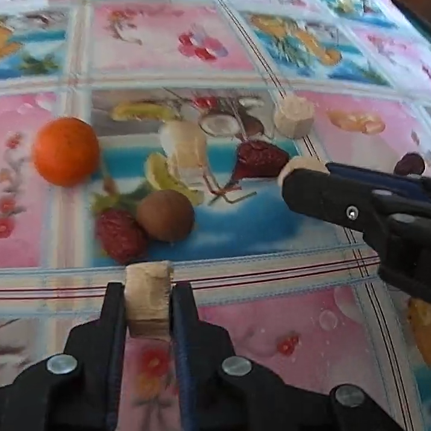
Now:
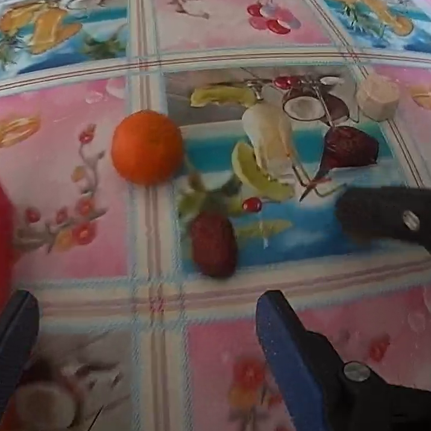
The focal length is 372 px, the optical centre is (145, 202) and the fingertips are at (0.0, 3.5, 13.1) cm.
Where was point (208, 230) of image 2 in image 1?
[118, 229]
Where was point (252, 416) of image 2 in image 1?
[157, 404]
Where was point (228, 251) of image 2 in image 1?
[136, 248]
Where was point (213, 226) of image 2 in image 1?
[123, 226]
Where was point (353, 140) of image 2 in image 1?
[264, 152]
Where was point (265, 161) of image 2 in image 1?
[177, 170]
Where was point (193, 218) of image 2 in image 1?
[104, 218]
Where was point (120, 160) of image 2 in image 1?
[40, 161]
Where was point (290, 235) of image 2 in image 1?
[197, 236]
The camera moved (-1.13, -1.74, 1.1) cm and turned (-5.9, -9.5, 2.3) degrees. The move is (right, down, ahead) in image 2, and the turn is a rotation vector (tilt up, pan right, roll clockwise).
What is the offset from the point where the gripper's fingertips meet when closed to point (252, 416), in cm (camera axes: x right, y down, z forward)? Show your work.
Match in image 1: (157, 404)
Lens distortion: too large to triangulate
Depth: about 11.6 cm
Right of the camera: about 3.9 cm
Down from the camera: about 7.9 cm
From the fingertips = (right, down, depth) - fingertips = (3.9, 7.9, 11.6) - (0.0, 3.5, 13.1) = (3.9, 4.4, -1.5) cm
Between the fingers? no
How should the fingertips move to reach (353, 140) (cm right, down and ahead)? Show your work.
Match in image 1: (264, 152)
Lens distortion: too large to triangulate
Depth: about 15.9 cm
Right of the camera: about 10.2 cm
Down from the camera: about -3.0 cm
From the fingertips = (right, down, depth) - fingertips = (10.2, -3.0, 15.9) - (0.0, 3.5, 13.1) = (10.2, -6.5, 2.8) cm
Between the fingers? no
